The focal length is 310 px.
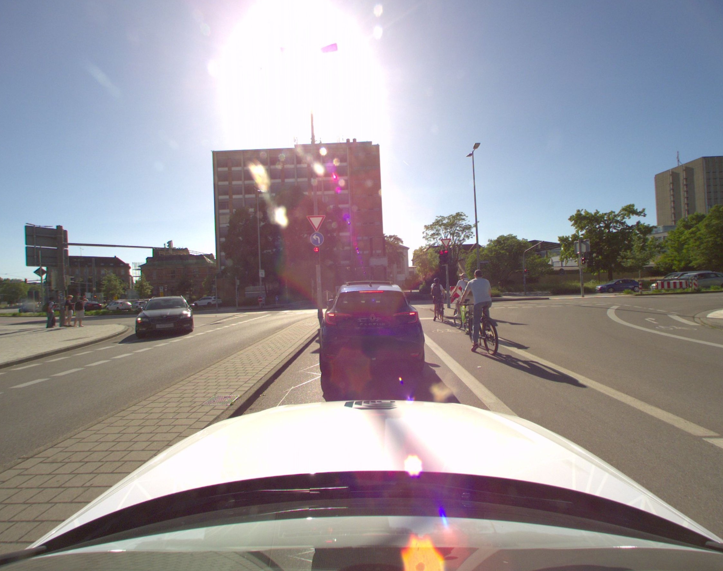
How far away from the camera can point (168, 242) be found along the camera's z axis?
27213mm

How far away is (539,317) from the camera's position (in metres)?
12.5

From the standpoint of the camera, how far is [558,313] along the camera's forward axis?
13.6 metres

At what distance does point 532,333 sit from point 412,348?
581 cm

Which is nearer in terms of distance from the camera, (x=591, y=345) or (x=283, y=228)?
(x=591, y=345)

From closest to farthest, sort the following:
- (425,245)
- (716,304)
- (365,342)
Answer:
(365,342) → (716,304) → (425,245)

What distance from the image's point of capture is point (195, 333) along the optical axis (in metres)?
11.7

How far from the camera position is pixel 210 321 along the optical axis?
17.1 meters

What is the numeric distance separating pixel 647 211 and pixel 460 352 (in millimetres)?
53123

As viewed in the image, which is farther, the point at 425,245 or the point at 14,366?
the point at 425,245

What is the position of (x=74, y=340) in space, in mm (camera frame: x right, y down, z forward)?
(-10457, 1991, 11501)

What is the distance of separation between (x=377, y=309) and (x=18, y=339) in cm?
1737

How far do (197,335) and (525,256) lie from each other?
1569 inches

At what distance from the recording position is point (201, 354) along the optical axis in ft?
24.4

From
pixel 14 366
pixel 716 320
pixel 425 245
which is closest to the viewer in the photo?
pixel 14 366

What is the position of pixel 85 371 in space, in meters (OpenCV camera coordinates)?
(-5.72, 1.75, 6.54)

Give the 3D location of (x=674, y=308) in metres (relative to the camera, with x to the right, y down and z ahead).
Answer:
(13.04, 0.96, 12.81)

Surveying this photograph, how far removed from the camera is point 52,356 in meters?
8.62

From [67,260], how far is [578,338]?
2738cm

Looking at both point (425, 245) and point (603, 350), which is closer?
point (603, 350)

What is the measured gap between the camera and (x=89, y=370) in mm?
6549

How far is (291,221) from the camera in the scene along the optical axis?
51.4 metres

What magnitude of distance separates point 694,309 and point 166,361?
18504 mm
